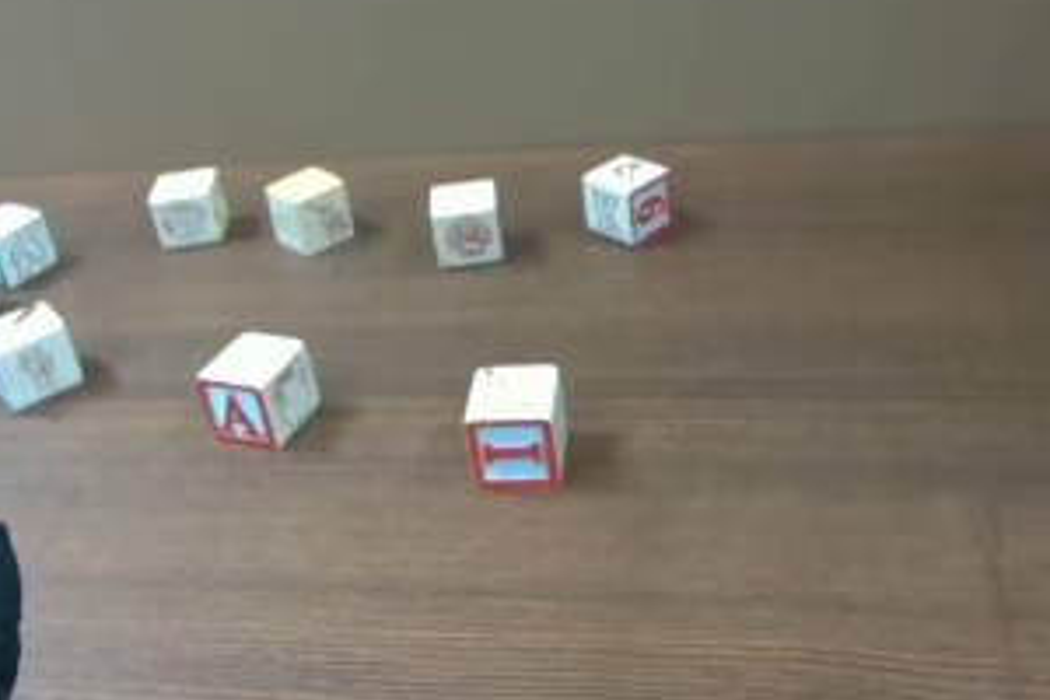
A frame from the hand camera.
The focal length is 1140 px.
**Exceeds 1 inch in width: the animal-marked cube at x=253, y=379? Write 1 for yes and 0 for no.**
1

